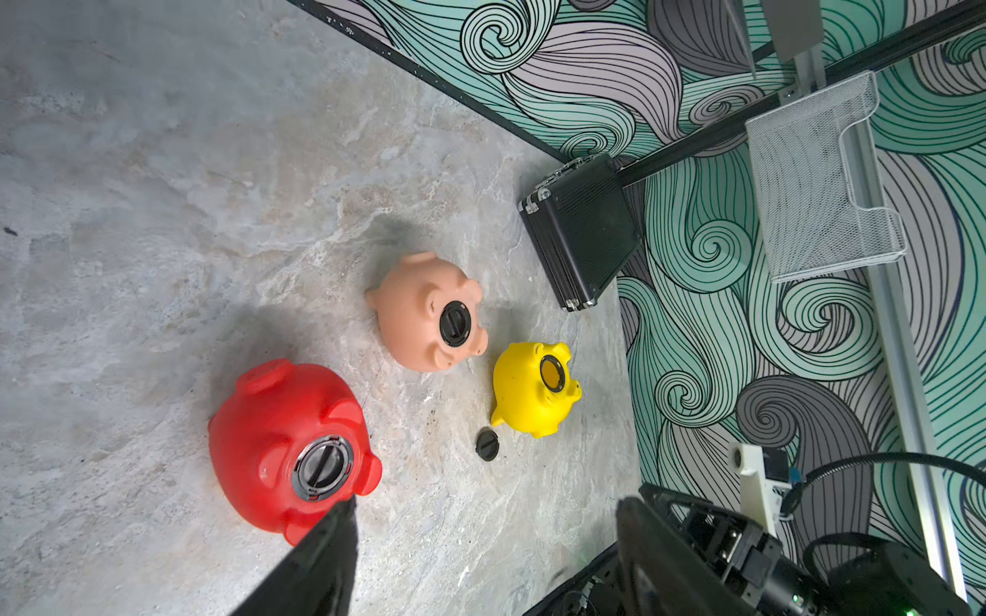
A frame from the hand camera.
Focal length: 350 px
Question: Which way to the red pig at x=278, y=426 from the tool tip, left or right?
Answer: Easy: left.

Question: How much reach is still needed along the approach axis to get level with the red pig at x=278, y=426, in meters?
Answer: 0.111 m or so.

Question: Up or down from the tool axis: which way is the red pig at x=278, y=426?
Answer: The gripper should go down.

